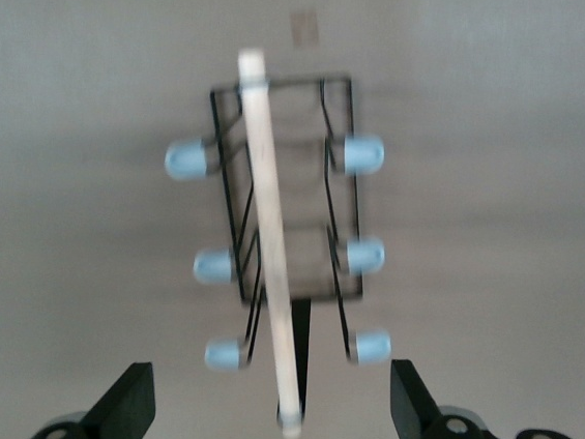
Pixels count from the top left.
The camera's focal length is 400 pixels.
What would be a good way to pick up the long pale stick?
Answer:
Grip it gently around its middle
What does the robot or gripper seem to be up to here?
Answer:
Possibly reaching for the pale stick
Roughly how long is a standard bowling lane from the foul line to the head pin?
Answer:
It is about 18.3 metres, or 60 feet, long.
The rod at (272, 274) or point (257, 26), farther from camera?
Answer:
Point (257, 26)
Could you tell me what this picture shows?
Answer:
A black wire rack with six light blue-tipped prongs stands on a plain greyish surface, with a long pale stick lying across it and two dark gripper fingers at the bottom edge.
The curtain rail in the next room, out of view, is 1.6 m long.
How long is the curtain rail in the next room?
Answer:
The curtain rail is 1.6 m long.
